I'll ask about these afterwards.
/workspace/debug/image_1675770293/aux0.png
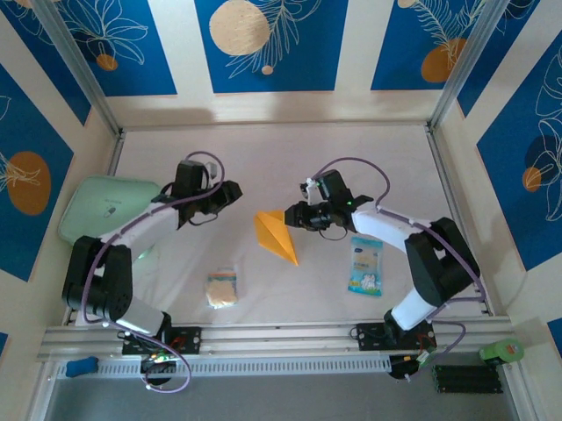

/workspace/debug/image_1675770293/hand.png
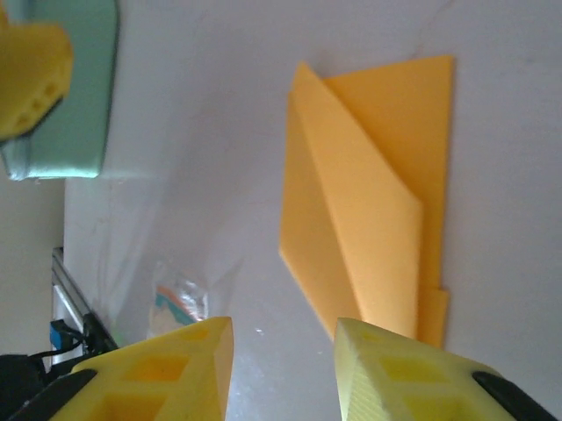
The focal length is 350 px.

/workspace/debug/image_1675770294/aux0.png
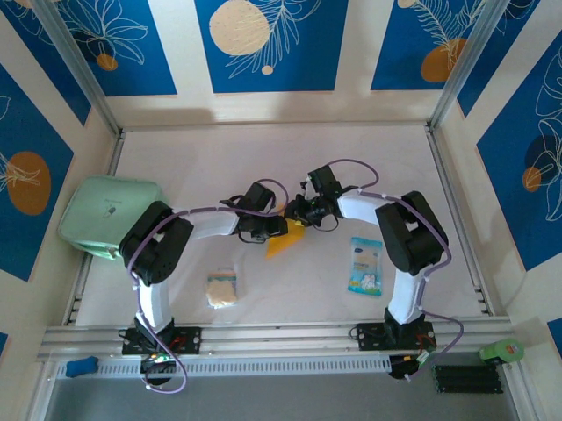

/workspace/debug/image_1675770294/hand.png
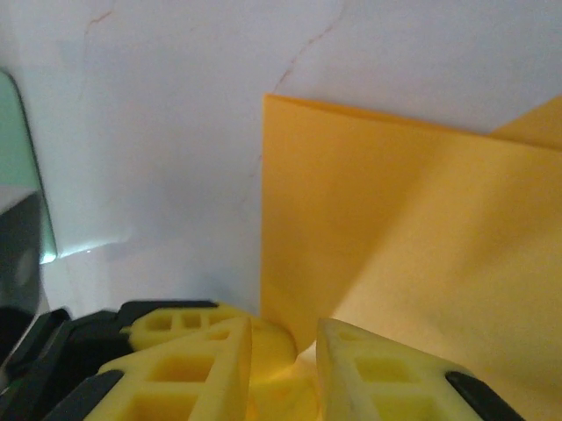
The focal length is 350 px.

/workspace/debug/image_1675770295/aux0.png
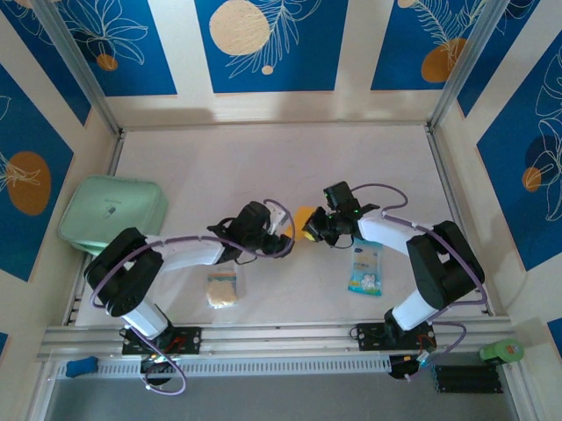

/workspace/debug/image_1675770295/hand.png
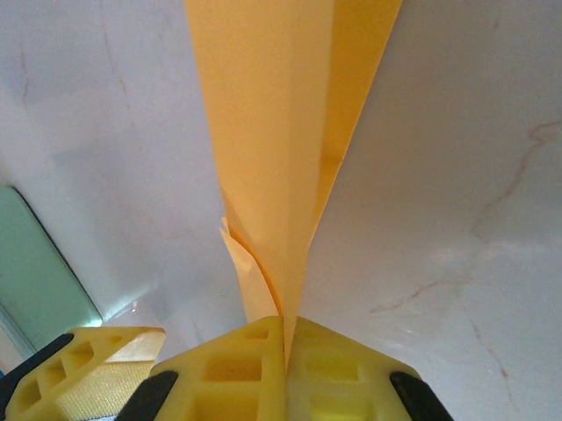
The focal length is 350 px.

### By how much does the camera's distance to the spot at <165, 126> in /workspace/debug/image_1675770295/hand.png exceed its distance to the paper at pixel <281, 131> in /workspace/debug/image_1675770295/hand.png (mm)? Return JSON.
{"estimate_mm": 43}

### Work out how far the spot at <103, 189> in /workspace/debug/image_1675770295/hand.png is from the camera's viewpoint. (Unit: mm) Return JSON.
{"estimate_mm": 240}

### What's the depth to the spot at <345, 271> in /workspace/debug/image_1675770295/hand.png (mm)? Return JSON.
{"estimate_mm": 127}

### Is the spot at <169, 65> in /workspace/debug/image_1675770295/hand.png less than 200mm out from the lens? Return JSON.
{"estimate": true}

